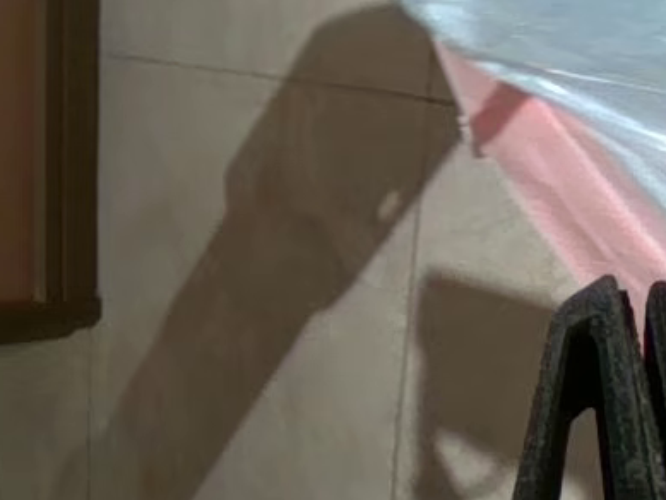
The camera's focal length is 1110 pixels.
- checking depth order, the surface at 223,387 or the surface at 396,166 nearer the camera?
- The surface at 396,166, I think.
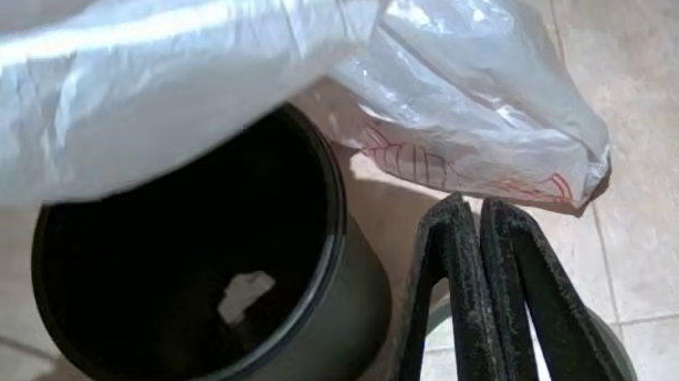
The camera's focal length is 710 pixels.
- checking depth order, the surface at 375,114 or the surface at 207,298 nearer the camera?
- The surface at 375,114, I think.
